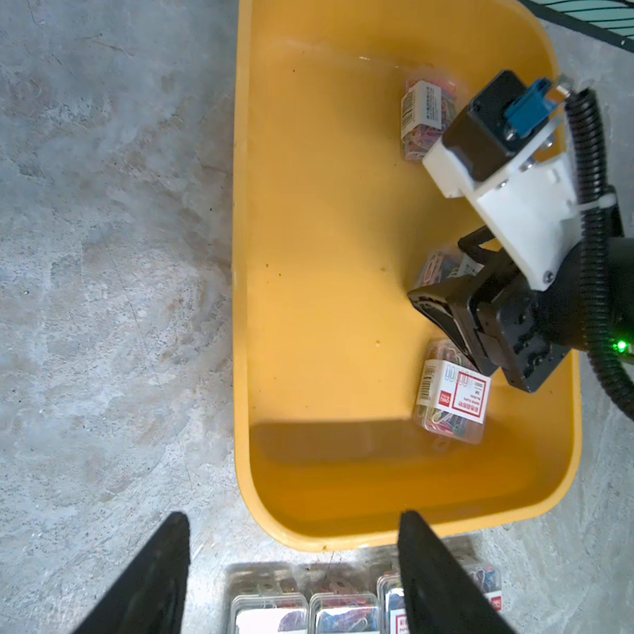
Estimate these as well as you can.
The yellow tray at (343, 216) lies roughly 9.4 inches from the fingertips.
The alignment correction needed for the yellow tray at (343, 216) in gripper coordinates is 1.6 inches right and 1.2 inches up.
